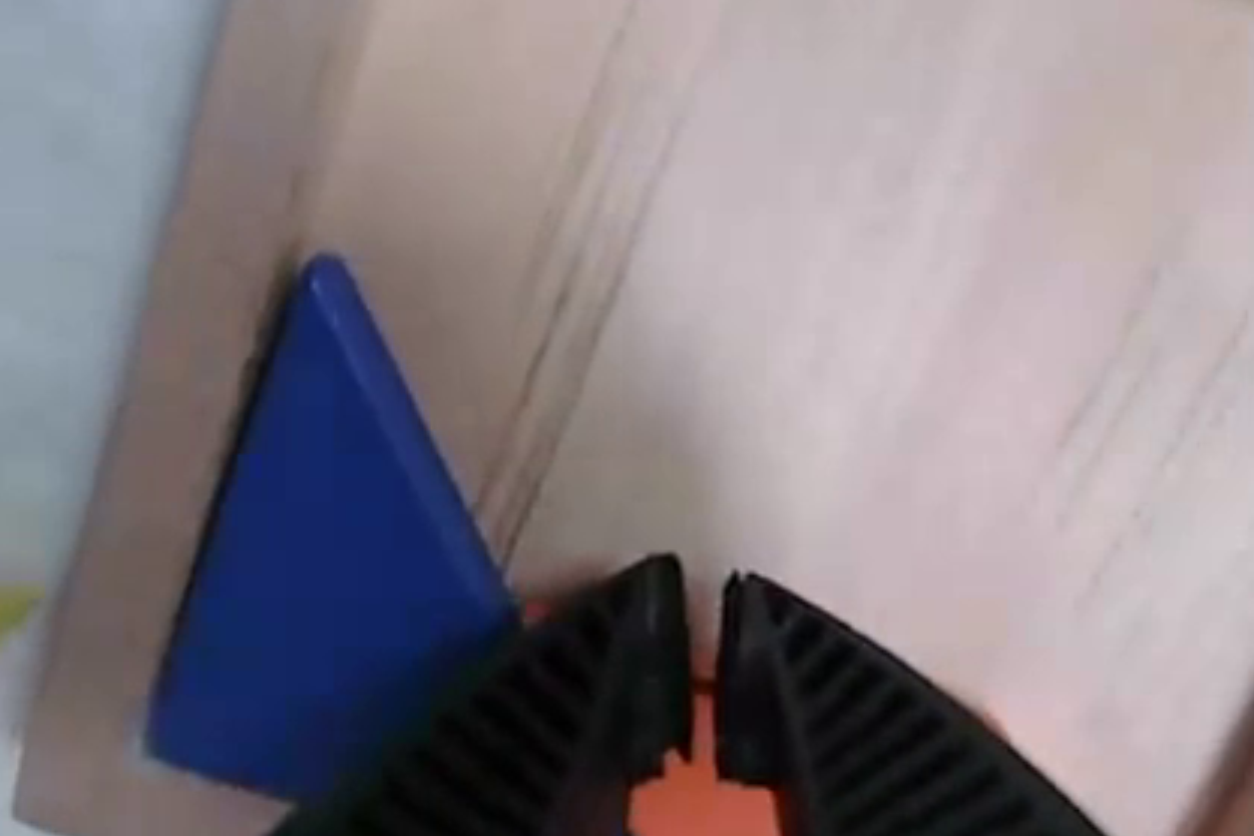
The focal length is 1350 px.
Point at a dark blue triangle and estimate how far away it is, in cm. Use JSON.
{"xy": [317, 545], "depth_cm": 12.6}
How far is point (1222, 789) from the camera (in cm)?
14.0
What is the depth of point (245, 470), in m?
0.124
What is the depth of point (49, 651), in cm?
13.0
